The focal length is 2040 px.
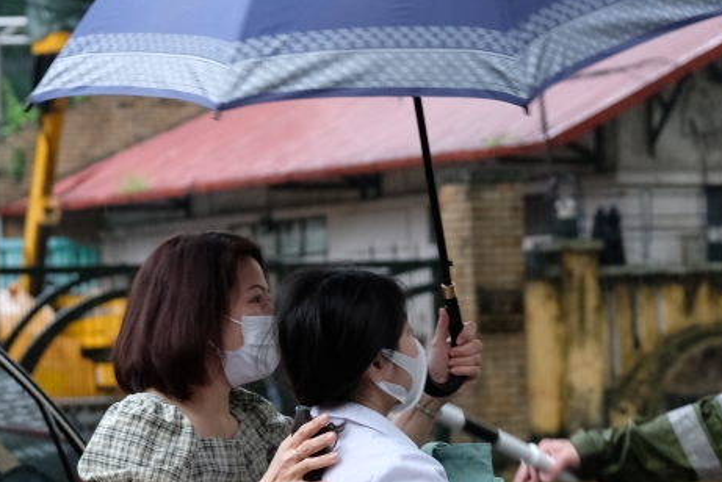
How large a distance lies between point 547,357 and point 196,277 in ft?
55.0

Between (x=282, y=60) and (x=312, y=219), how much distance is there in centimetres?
2539

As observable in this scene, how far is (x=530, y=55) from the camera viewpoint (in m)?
3.75

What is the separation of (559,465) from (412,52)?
1111 millimetres

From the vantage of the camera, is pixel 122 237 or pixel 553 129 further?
pixel 122 237

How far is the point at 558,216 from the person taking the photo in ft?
73.8

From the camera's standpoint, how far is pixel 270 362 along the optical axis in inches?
147

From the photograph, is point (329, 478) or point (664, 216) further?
point (664, 216)

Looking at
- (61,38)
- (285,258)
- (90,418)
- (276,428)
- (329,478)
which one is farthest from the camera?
(285,258)

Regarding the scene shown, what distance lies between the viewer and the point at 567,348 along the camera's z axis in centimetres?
2045

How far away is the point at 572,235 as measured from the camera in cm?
2207

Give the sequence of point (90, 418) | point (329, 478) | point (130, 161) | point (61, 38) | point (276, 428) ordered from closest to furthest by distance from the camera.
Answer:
point (329, 478) → point (276, 428) → point (90, 418) → point (61, 38) → point (130, 161)

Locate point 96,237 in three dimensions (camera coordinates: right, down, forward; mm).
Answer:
(-4656, -64, 36308)

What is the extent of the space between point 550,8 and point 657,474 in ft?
4.09

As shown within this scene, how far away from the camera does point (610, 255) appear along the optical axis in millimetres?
23568

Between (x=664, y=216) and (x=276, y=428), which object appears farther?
(x=664, y=216)

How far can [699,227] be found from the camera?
24.5 m

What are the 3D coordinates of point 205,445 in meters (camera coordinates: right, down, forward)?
(-0.28, 0.37, 3.69)

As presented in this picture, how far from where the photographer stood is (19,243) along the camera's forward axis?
126ft

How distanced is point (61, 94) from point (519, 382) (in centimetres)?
1614

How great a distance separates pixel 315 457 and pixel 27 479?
1.94 metres

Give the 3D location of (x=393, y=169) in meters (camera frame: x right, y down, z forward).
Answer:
(0.43, -0.92, 26.48)

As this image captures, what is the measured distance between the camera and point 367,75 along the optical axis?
12.2 ft
